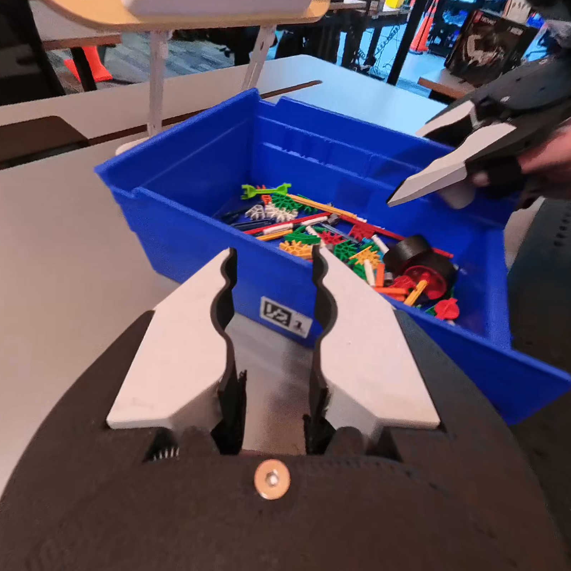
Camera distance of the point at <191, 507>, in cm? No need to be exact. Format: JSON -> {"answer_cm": 5}
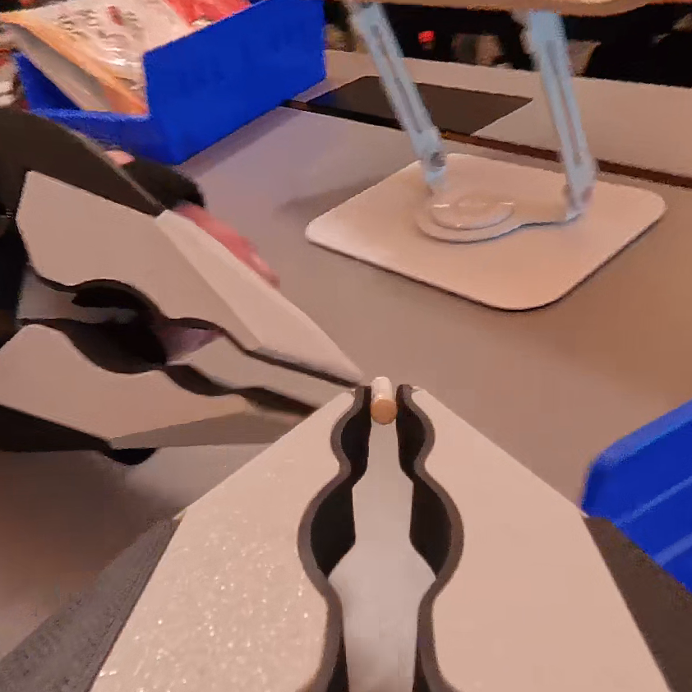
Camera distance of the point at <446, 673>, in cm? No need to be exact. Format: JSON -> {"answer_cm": 7}
